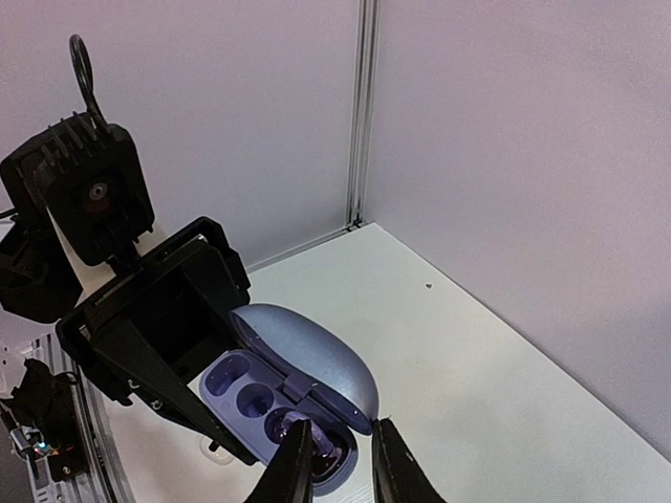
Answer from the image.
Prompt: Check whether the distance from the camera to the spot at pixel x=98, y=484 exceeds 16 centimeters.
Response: yes

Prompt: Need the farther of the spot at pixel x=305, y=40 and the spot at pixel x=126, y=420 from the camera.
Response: The spot at pixel x=305, y=40 is farther.

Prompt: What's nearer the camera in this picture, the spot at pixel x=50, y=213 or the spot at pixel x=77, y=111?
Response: The spot at pixel x=50, y=213 is nearer the lens.

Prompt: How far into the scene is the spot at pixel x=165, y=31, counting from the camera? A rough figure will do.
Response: That's 43 centimeters.

